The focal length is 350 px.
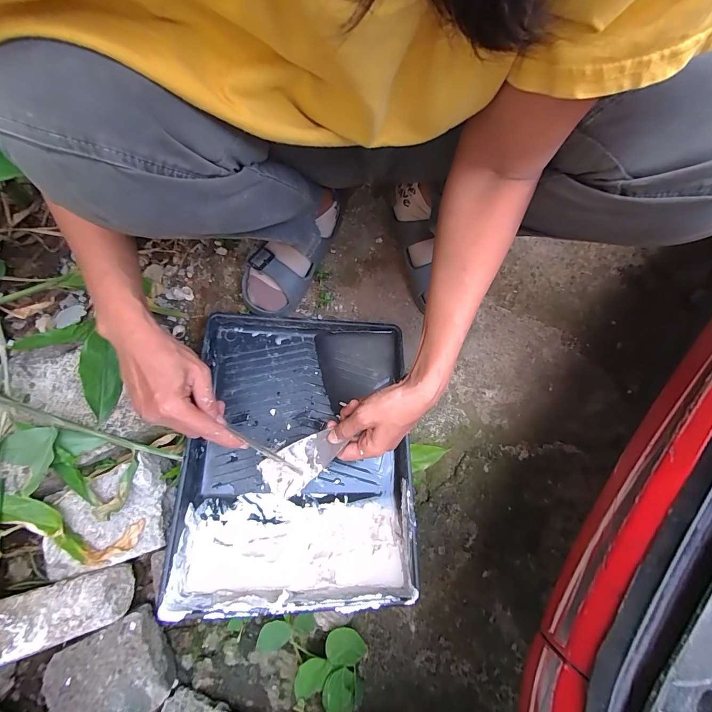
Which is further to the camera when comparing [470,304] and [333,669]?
[333,669]

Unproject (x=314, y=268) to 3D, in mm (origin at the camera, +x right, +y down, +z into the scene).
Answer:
(-65, -136, 537)

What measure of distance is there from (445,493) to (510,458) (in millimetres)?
109

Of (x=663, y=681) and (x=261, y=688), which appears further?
(x=261, y=688)

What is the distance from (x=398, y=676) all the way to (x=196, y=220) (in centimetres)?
56.0

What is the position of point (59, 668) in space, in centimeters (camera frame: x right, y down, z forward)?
(-34.3, 36.2, 40.1)

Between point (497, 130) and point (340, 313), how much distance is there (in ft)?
1.15

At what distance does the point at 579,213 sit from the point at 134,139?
0.31m

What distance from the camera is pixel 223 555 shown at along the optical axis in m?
0.43

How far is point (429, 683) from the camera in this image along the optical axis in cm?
43.5

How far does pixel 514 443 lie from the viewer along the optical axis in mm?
516

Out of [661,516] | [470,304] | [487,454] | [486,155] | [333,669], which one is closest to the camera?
[661,516]

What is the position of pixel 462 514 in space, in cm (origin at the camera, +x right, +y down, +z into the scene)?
(14.9, 22.1, 48.1)

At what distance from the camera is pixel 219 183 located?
0.23 m

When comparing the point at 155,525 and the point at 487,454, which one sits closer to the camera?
the point at 155,525

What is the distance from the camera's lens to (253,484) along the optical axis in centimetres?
44.8

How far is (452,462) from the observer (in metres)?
0.52

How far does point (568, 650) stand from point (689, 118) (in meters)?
0.34

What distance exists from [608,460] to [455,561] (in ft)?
0.88

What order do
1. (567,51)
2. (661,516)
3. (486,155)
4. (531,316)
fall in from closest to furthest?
(567,51) < (661,516) < (486,155) < (531,316)

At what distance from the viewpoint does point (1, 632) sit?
0.38 m

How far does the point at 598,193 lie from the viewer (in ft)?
0.86

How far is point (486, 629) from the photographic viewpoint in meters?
0.45
